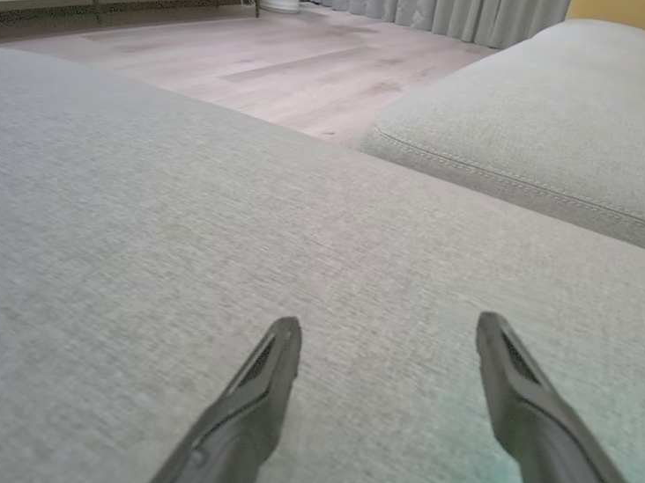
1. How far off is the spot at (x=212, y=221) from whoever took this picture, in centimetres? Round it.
18 cm
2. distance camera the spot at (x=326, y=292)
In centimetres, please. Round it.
15 cm
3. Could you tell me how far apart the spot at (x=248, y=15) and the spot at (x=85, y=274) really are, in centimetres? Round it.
320 cm
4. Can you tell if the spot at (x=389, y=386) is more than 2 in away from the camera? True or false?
true
